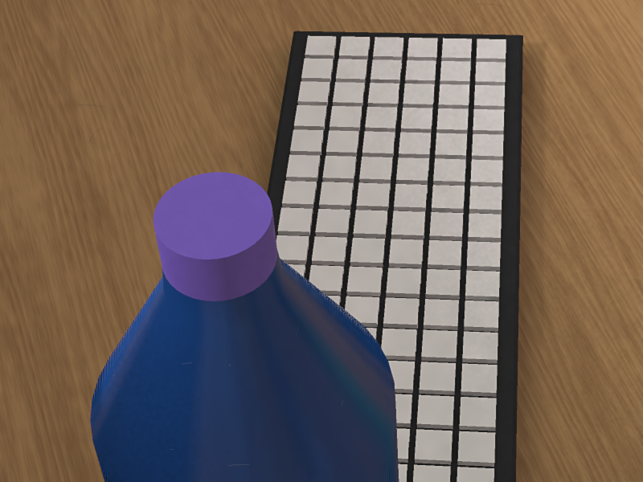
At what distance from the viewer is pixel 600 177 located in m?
0.827

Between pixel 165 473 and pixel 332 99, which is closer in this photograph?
pixel 165 473

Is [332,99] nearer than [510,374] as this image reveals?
No

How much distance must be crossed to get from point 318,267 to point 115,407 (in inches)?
13.53

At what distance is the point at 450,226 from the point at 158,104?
0.196 m

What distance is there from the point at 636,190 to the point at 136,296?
0.263m

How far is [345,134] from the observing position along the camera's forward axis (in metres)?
0.835

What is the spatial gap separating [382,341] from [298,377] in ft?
1.071

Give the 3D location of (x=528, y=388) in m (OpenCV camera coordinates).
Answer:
(0.097, 0.069, 0.738)

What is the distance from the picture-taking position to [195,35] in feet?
3.026

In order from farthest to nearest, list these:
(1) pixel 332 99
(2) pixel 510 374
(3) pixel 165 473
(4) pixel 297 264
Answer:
(1) pixel 332 99
(4) pixel 297 264
(2) pixel 510 374
(3) pixel 165 473

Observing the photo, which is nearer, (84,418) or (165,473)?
(165,473)

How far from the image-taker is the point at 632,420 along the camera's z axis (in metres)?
0.722

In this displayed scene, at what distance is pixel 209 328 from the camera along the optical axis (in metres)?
0.405

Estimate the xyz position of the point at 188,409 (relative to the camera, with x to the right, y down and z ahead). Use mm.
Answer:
(-35, 44, 414)

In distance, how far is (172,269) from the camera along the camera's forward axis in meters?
0.395

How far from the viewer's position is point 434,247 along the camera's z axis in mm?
778

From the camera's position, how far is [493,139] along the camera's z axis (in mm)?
826

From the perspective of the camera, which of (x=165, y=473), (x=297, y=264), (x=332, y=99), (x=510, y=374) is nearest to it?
(x=165, y=473)

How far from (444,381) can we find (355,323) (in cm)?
27.5

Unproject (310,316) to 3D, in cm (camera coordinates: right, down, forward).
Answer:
(-0.3, 2.0, 42.1)

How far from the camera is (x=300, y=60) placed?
0.881 metres

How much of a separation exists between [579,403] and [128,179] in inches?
10.75
